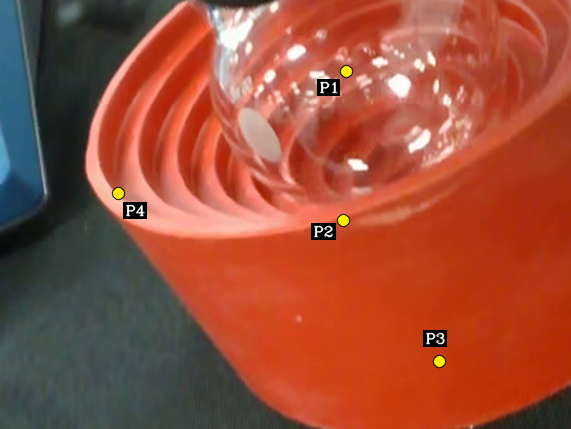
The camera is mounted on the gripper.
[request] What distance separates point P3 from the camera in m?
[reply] 0.126 m
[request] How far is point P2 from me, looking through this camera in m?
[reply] 0.108 m
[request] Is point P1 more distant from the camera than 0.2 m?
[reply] Nope
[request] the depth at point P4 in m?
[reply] 0.139 m
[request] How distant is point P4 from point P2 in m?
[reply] 0.046 m
